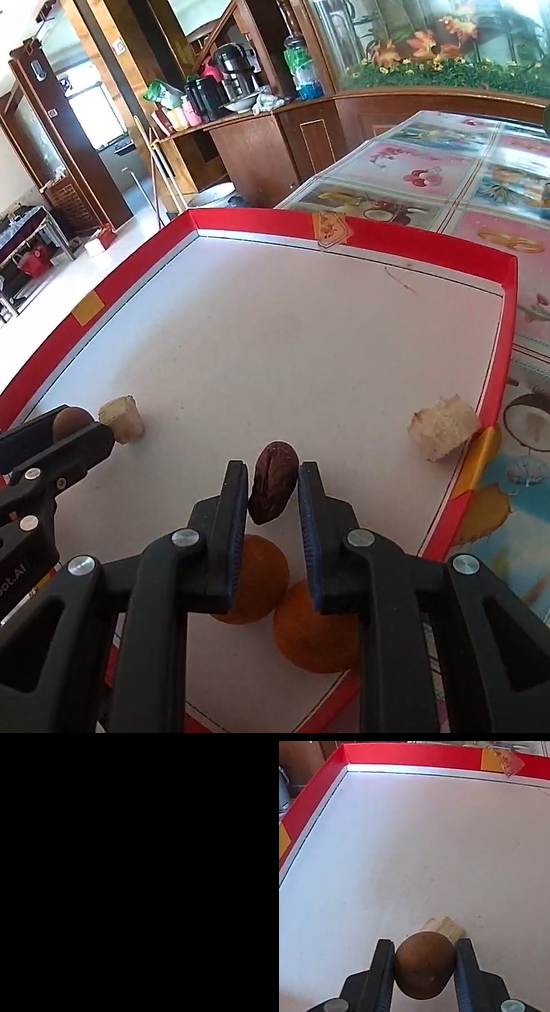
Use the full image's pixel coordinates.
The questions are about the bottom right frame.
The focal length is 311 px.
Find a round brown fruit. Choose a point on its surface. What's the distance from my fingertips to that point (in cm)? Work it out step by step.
Where the fingertips would meet: at (421, 952), depth ≈ 13.1 cm
Round brown fruit: at (424, 967), depth ≈ 10.2 cm
Ahead = object depth - fingertip depth = 10.2 - 13.1 = -2.9 cm
Right of the fingertips ≈ 0.1 cm
Down from the fingertips ≈ -0.2 cm
Total distance = √(ahead² + right² + down²) = √((-2.9)² + 0.1² + (-0.2)²) = 2.9 cm
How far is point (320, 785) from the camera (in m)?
0.216
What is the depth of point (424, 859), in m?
0.184
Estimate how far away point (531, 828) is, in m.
0.202
